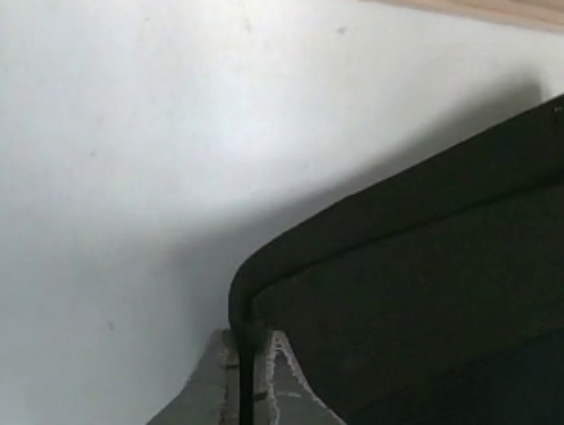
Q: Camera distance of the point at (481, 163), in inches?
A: 8.0 in or so.
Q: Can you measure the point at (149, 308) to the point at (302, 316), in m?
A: It's about 0.038 m.
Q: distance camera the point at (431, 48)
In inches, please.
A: That's 8.0 in.
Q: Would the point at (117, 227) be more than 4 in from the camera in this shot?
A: Yes
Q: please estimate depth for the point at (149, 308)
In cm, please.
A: About 16.8 cm from the camera.
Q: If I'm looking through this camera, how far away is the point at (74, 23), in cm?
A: It's about 15.7 cm away.
